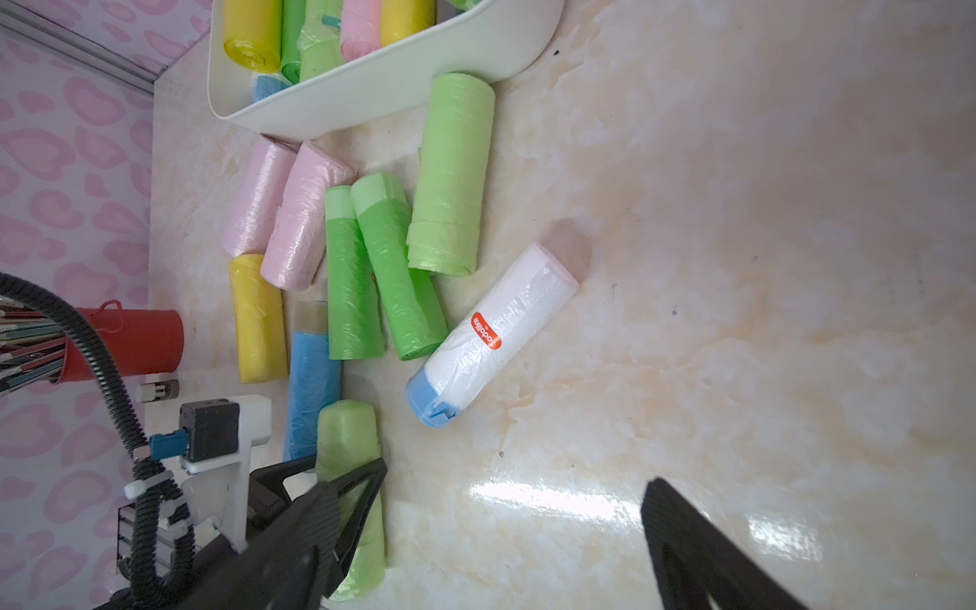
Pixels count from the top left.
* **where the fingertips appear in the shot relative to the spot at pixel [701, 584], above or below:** Above.
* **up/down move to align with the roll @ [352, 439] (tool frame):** 13 cm down.
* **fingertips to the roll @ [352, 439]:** 23 cm.
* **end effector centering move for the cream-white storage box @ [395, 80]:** 7 cm to the left, then 12 cm up.
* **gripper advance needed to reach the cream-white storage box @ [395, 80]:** 25 cm.
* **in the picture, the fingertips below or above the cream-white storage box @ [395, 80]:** Below.
